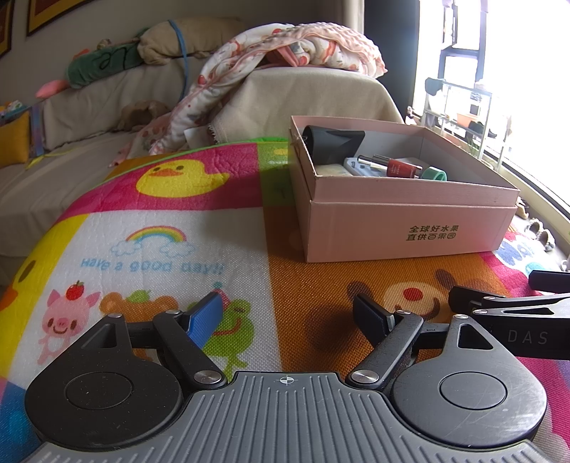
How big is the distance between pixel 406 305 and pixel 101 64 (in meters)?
1.267

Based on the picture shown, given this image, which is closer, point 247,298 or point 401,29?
point 247,298

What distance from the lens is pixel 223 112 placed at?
15.72 inches

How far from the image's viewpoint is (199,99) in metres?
0.440

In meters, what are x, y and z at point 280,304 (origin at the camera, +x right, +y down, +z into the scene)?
(-0.003, 0.043, 0.163)

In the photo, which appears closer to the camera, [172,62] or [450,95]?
[172,62]

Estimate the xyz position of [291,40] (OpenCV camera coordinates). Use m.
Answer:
(0.011, -0.351, 0.386)

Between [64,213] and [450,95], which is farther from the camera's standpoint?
[450,95]

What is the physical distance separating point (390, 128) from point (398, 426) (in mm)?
355

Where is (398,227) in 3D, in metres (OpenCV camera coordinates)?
(0.079, -0.005, 0.176)

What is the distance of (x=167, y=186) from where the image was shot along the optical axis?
293 mm

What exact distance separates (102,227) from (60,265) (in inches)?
2.38

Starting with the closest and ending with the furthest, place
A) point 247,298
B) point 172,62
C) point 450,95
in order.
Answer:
1. point 247,298
2. point 172,62
3. point 450,95

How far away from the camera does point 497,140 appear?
1.548 meters

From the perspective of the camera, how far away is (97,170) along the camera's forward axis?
554mm

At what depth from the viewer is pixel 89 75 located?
2.426 feet

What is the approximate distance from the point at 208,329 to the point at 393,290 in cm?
12.4

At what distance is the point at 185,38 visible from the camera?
2.524 ft

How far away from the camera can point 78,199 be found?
11.05 inches

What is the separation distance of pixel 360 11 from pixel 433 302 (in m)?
0.852

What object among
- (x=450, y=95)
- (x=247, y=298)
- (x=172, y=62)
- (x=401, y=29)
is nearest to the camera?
(x=247, y=298)

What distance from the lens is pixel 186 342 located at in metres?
0.074

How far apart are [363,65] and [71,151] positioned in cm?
97.5
